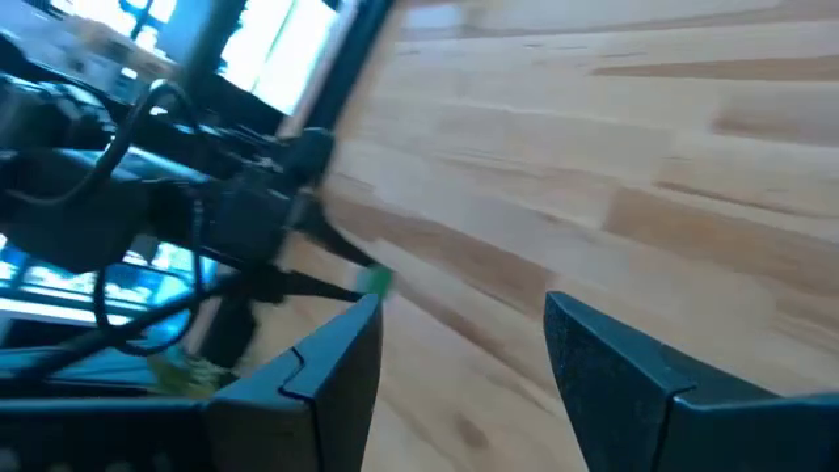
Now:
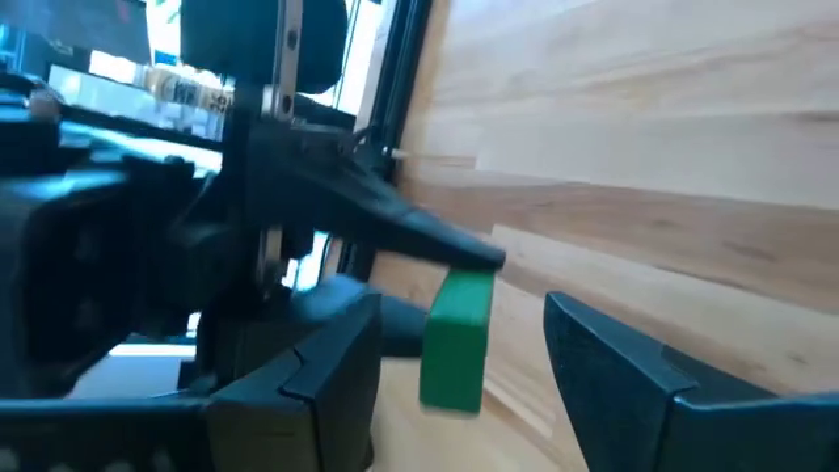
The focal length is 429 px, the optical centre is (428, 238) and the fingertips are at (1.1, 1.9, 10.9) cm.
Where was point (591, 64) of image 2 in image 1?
[461, 147]
